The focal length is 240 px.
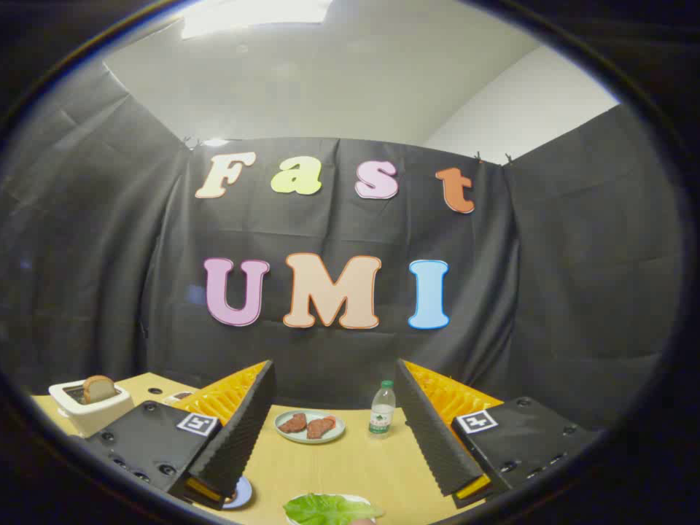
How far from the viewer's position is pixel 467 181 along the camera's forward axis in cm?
99.2

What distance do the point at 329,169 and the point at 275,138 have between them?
1.304 ft

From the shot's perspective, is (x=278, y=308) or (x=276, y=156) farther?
(x=276, y=156)

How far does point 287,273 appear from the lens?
87.0cm

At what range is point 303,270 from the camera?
2.851ft

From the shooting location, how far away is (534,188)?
79.9 cm

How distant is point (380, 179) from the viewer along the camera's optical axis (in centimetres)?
98.3

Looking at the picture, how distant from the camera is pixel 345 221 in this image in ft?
3.035

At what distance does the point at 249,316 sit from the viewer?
32.46 inches

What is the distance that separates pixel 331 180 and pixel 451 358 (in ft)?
3.132

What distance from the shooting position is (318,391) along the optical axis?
0.772m

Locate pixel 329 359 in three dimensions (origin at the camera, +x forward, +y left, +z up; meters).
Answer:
(0.802, 0.074, -0.403)

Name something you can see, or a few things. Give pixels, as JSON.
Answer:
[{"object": "wooden table", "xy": [343, 467]}, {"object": "small blue round dish", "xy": [240, 493]}]

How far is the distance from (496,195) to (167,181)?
66.53 inches

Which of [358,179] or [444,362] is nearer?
[444,362]

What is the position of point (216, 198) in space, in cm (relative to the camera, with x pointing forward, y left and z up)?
(93.6, 60.3, 34.2)

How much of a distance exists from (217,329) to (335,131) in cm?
182.7

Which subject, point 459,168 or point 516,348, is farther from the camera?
point 459,168
